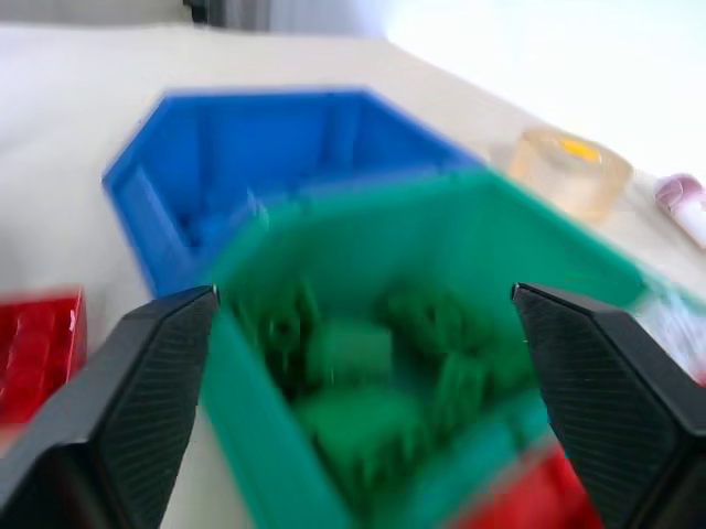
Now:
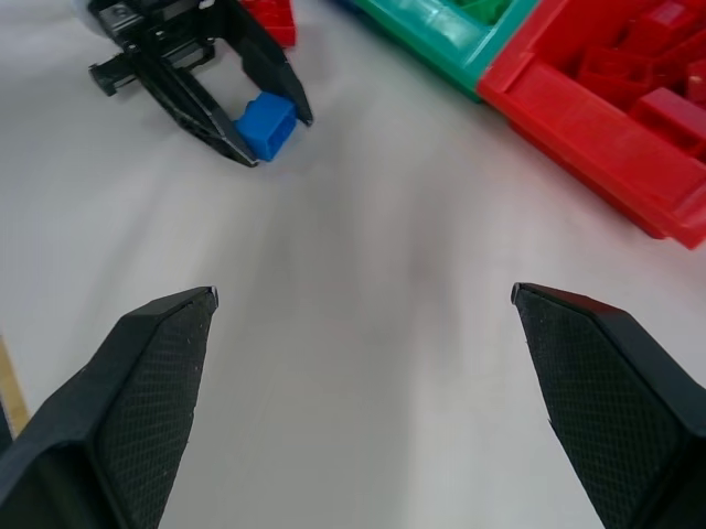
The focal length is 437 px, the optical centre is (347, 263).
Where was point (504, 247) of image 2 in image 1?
out of view
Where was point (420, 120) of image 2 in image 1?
out of view
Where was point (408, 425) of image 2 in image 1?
out of view
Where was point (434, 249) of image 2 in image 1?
out of view
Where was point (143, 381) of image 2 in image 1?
on the gripper
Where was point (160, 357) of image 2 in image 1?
on the gripper
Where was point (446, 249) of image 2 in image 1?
out of view
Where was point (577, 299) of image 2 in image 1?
on the gripper
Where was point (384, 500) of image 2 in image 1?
out of view
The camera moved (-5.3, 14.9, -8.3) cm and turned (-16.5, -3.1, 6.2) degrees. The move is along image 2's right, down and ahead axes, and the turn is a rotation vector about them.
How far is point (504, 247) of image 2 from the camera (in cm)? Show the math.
In image 1: out of view, so can't triangulate
Estimated depth ≈ 20.3 cm
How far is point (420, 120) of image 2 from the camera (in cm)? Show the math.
In image 1: out of view, so can't triangulate
Estimated depth ≈ 24.0 cm
